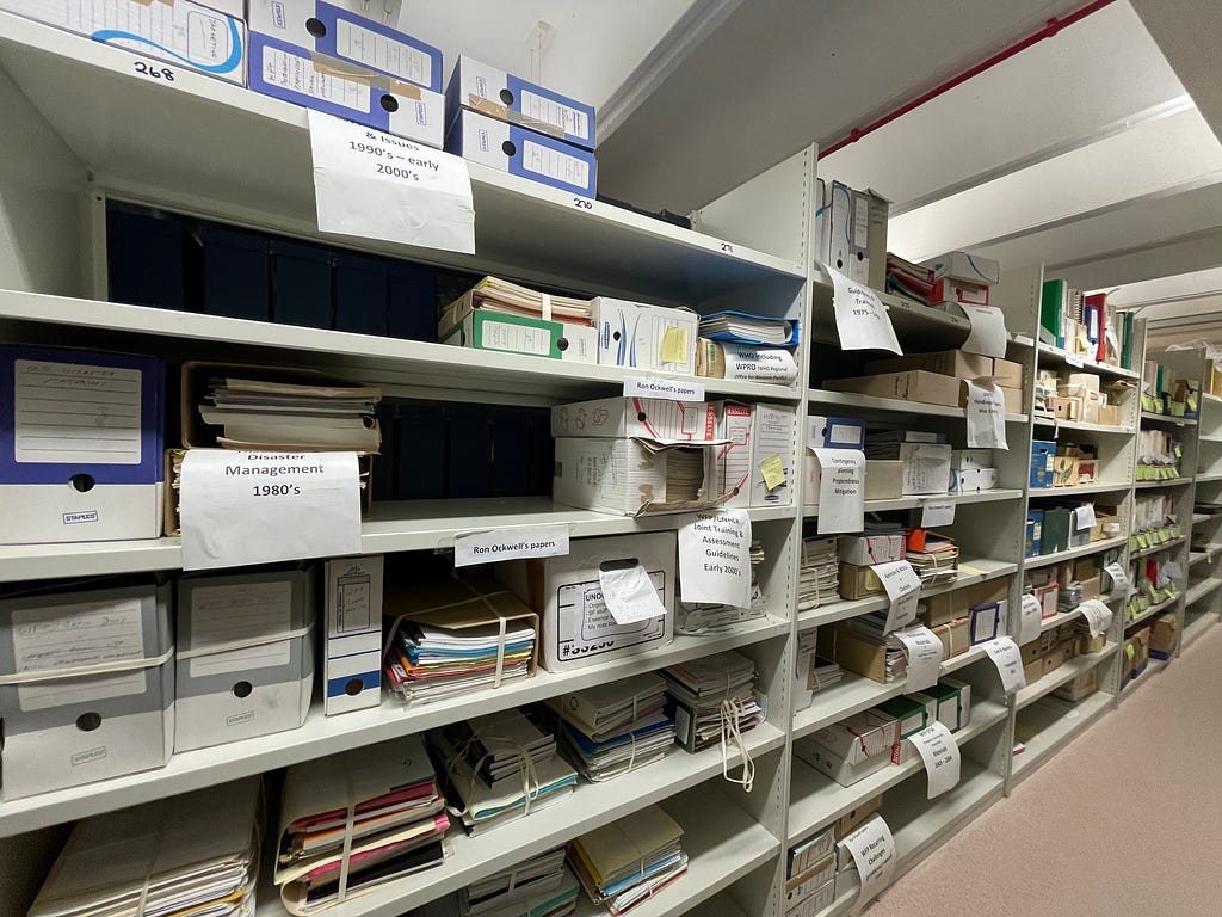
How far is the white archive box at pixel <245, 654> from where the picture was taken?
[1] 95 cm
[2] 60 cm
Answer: [1] 95 cm
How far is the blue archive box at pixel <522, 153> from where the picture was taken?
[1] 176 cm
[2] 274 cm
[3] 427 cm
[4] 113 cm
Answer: [4] 113 cm
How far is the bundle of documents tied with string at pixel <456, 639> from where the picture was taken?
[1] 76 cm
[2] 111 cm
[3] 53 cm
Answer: [2] 111 cm
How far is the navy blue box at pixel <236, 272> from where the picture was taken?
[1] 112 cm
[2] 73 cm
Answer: [1] 112 cm
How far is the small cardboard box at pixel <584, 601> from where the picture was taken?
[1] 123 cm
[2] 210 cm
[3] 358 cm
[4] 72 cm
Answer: [1] 123 cm
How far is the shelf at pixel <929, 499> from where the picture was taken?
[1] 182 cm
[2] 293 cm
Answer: [1] 182 cm
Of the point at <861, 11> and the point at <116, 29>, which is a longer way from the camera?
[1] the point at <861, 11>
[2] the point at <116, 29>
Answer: [1] the point at <861, 11>
